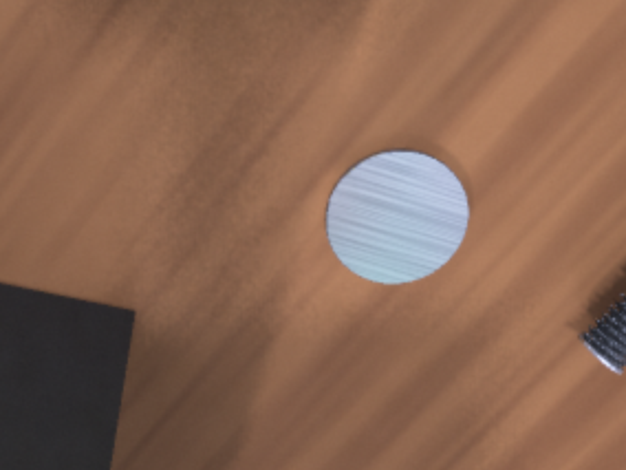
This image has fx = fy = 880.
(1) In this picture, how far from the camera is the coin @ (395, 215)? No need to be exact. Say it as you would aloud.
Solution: one hundred sixty-two millimetres
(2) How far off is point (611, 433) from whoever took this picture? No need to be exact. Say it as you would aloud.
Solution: one hundred eighty-seven millimetres
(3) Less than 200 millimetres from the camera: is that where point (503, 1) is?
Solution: yes
